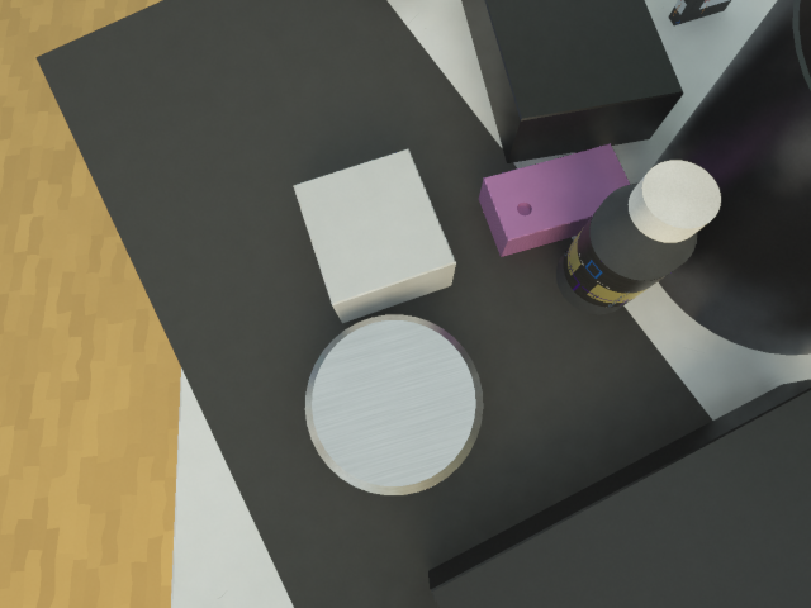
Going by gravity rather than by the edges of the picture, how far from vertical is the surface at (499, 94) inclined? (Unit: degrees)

0

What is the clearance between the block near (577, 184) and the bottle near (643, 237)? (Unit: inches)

0.2

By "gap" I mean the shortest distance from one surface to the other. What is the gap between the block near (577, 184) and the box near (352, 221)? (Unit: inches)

1.3

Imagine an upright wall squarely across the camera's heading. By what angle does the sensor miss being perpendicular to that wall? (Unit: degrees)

17

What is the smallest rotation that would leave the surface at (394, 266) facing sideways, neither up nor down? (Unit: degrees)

90

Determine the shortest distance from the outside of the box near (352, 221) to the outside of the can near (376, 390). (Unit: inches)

0.4

